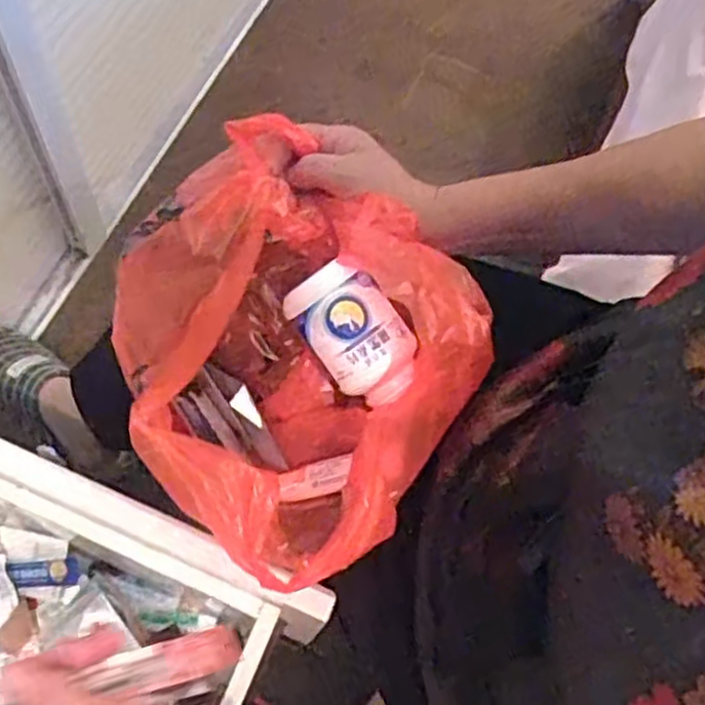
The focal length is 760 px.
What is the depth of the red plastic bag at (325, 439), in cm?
48.6
